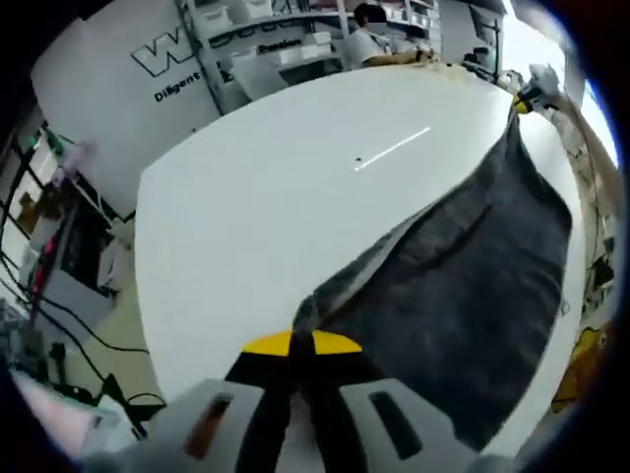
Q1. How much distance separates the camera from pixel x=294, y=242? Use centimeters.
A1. 28.0 centimeters

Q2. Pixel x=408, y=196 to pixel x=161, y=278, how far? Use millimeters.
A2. 430 millimeters

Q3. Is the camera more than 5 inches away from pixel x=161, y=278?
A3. yes

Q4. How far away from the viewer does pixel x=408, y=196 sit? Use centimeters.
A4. 29.1 centimeters

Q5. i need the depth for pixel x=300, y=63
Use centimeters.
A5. 150.8 centimeters

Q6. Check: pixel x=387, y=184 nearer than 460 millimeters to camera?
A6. yes

